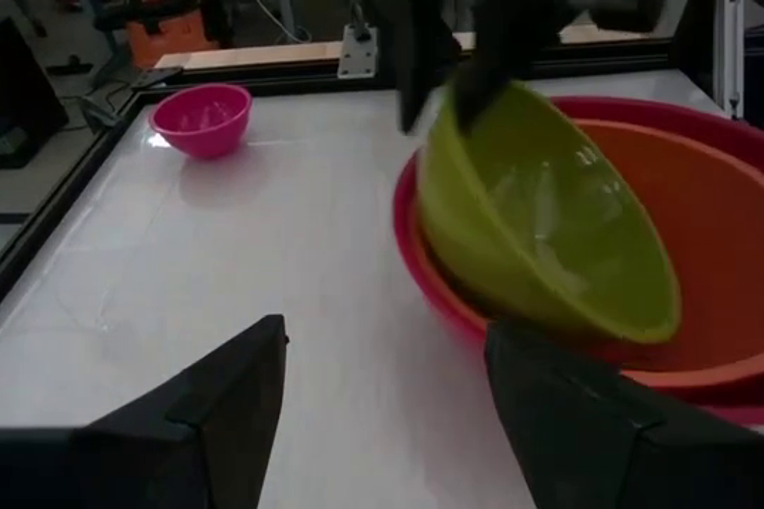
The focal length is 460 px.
Q1. Which one is physically more compact, the yellow-green bowl near 543,236 or the pink bowl near 203,136?
(A) the pink bowl (B) the yellow-green bowl
A1. (A) the pink bowl

Q2. Which way, closer to the camera or farther from it, must the yellow-green bowl near 543,236 be carried to arrive at the pink bowl near 203,136?
(A) farther (B) closer
A2. (A) farther

Q3. Which way sideways should the yellow-green bowl near 543,236 move so that it sits halfway across the photo horizontally?
(A) right (B) left
A3. (B) left

Q4. Which direction, right or left, gets the yellow-green bowl near 543,236 over to the pink bowl near 203,136?
(A) left (B) right
A4. (A) left

Q5. On the screen, to get to the yellow-green bowl near 543,236, which vertical direction does the pink bowl near 203,136 need to take?
(A) up (B) down
A5. (B) down

